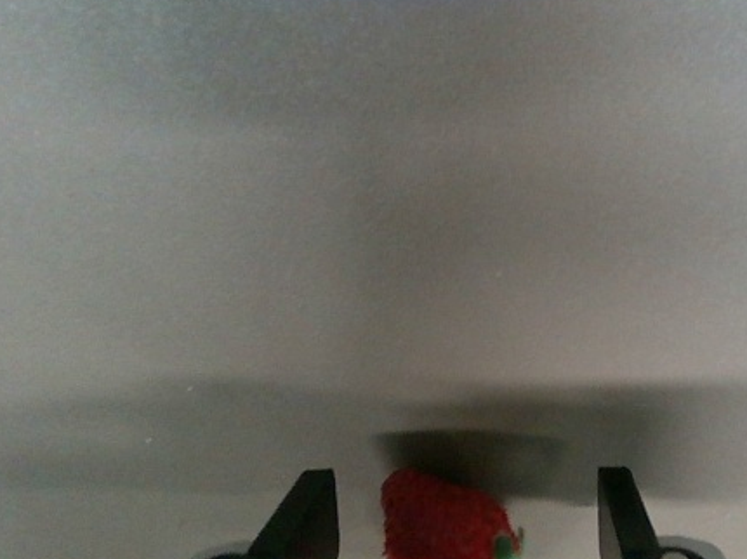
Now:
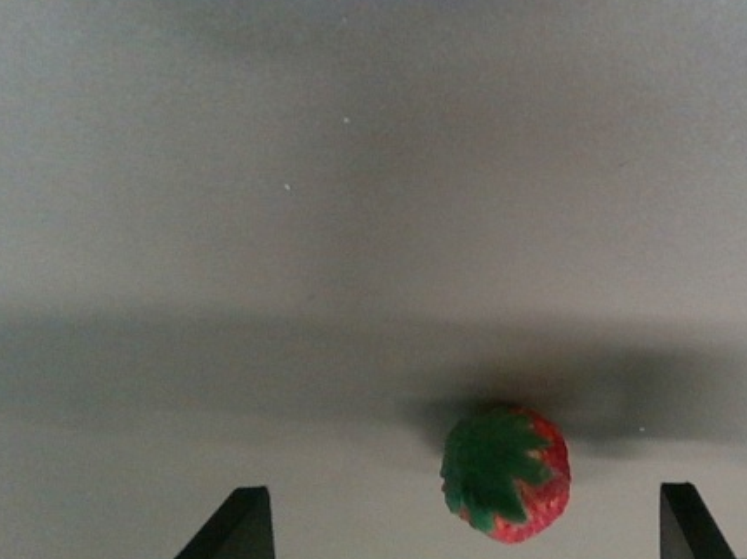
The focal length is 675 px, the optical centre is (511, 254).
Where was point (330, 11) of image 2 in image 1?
[157, 315]
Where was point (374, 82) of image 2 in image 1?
[201, 364]
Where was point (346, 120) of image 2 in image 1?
[183, 392]
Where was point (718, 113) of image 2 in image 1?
[486, 379]
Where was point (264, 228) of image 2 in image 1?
[129, 473]
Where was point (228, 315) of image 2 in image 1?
[108, 541]
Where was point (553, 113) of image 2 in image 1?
[351, 383]
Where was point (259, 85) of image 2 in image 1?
[109, 369]
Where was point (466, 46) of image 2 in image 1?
[270, 337]
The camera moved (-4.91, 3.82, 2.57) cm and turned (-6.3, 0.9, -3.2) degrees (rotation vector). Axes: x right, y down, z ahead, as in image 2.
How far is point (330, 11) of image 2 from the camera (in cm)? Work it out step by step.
Match in image 1: (157, 315)
Lens distortion: small
Corrected for the turn = (157, 315) rotated by (6.3, -0.9, 3.2) degrees = (143, 221)
Disparity in y = 221 - 11 = 210 px
Pixels from centre = 221 - 254 = -33 px
Depth = (focal length · move down - pixels from centre · move ahead) / disparity = (675 · 3.82 - (-33) · 2.57) / 210 = (2578.5 - (-84.81)) / 210 = 2663.31 / 210 = 12.7 cm
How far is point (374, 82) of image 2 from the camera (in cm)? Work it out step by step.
Match in image 1: (201, 364)
Lens distortion: small
Corrected for the turn = (201, 364) rotated by (6.3, -0.9, 3.2) degrees = (188, 272)
Disparity in y = 272 - 82 = 190 px
Pixels from centre = 272 - 254 = 18 px
Depth = (focal length · move down - pixels from centre · move ahead) / disparity = (675 · 3.82 - 18 · 2.57) / 190 = (2578.5 - 46.26) / 190 = 2532.24 / 190 = 13.3 cm
